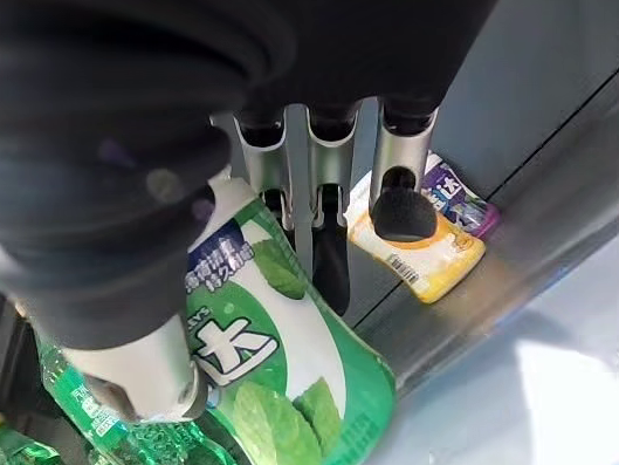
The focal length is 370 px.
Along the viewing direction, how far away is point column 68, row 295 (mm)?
60
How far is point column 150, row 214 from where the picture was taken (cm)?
6.1
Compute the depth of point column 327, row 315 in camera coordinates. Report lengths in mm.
131
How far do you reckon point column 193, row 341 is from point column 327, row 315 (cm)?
4.6
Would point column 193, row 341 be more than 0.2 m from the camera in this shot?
no
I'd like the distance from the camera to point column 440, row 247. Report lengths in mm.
257
